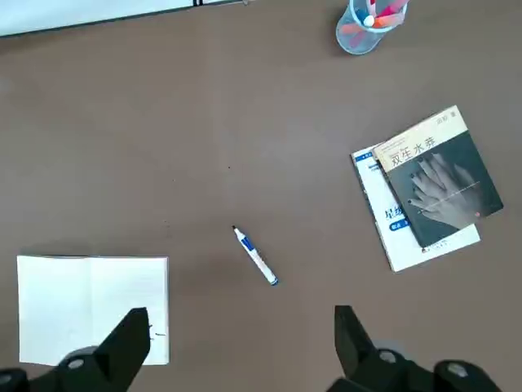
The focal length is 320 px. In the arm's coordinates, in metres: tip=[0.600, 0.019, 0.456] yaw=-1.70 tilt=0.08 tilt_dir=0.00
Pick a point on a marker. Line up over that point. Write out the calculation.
Marker: pixel (241, 237)
Spot straight below the gripper: (260, 217)
Offset right in the image ≈ -0.035 m
Offset up in the image ≈ -0.035 m
Image right, in the arm's axes = (cos(yaw), sin(yaw)) = (cos(-1.70), sin(-1.70)) = (-0.129, -0.992)
Image up, in the arm's axes = (-sin(yaw), cos(yaw)) = (0.992, -0.129)
Move = offset right × image right + offset up × image up = -0.035 × (-0.129, -0.992) + (-0.035) × (0.992, -0.129) = (-0.030, 0.039) m
New position = tip + move = (0.600, 0.019) + (-0.030, 0.039) = (0.570, 0.058) m
Length of the move = √((-0.030)² + 0.039²) = 0.049 m
Already lined up (within 0.02 m)? 0.049 ≥ 0.02, so no
